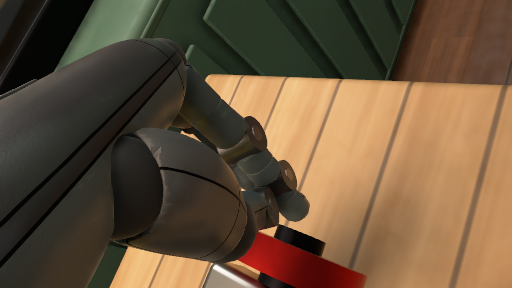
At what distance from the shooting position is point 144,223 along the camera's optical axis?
89mm

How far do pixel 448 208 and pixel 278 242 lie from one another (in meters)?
0.173

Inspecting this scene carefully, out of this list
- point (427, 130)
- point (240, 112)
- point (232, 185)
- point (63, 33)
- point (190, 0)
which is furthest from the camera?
point (63, 33)

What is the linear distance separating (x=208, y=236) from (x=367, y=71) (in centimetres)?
109.1

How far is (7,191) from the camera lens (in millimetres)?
61

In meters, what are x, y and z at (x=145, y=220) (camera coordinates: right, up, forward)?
(-0.027, -0.019, 0.088)

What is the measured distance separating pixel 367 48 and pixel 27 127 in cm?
117.4

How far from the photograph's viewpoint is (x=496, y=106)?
12.22 inches

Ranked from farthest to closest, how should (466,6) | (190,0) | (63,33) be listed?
(466,6) > (63,33) > (190,0)

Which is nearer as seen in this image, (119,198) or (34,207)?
(34,207)

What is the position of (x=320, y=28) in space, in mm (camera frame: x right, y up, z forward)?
(159, 284, 888)

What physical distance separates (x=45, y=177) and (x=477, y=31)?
4.853 ft

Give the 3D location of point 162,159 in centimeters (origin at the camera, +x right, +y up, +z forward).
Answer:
(-2.3, -0.4, 8.9)

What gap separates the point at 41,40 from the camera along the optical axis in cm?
66.2

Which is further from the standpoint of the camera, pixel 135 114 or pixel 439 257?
pixel 439 257

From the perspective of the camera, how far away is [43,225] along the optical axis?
0.062 meters

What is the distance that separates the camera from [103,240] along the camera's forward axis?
0.076 m

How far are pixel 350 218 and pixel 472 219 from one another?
101 mm

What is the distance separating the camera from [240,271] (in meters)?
0.256

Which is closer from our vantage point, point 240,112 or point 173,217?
point 173,217

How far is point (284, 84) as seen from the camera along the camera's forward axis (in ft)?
1.533

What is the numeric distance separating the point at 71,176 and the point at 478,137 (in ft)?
1.078

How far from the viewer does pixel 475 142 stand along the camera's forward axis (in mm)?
308
